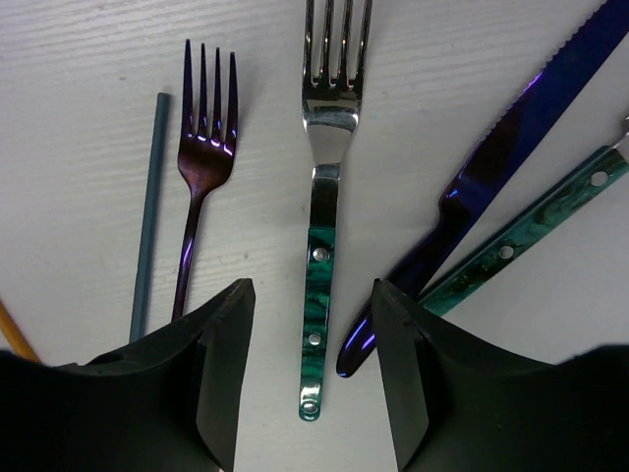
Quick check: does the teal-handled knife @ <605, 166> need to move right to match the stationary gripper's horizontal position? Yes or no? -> No.
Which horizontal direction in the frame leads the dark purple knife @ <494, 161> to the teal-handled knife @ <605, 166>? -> Right.
